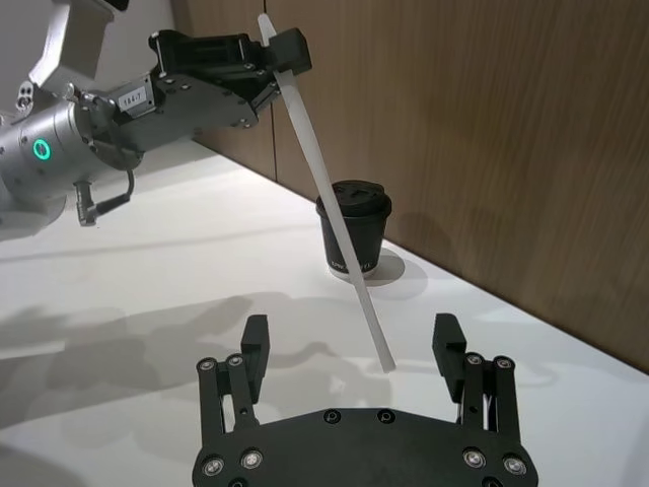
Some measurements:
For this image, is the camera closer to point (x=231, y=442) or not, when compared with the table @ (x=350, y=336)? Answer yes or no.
Yes.
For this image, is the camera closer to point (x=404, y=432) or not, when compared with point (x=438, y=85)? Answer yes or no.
Yes.
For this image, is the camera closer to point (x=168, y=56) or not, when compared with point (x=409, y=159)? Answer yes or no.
Yes.
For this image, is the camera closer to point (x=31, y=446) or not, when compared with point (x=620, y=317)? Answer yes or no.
Yes.
